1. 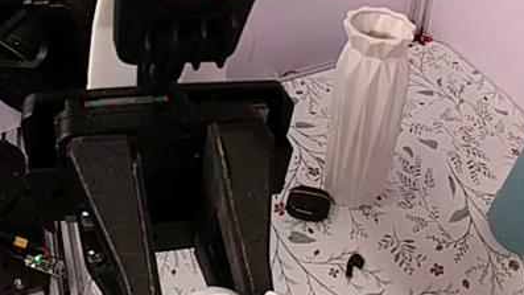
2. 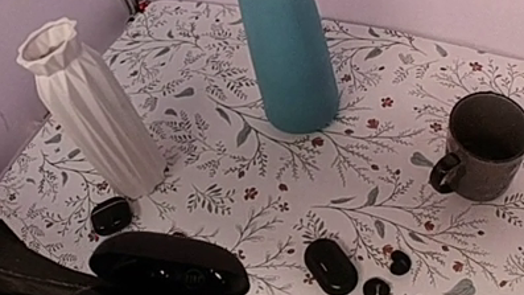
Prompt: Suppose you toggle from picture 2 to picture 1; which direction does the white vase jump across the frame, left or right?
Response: Right.

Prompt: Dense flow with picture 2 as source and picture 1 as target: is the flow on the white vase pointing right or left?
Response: Right.

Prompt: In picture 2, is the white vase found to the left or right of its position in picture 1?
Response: Left.

